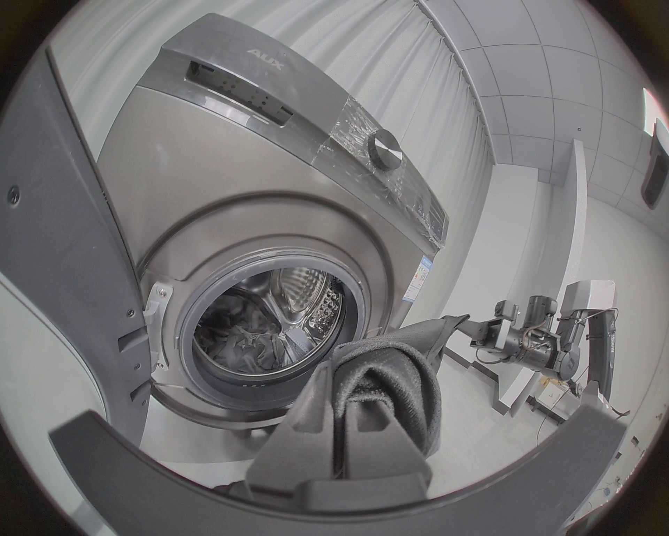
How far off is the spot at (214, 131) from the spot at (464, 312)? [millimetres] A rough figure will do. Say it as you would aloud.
Two thousand seven hundred nineteen millimetres.
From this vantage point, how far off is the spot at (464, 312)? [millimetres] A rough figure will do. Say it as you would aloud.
Two thousand fifteen millimetres.
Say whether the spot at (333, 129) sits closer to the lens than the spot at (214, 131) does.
No.
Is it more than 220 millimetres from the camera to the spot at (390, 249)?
Yes.
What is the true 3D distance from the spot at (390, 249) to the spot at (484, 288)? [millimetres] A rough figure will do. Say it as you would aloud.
Two thousand four hundred fifty-eight millimetres.
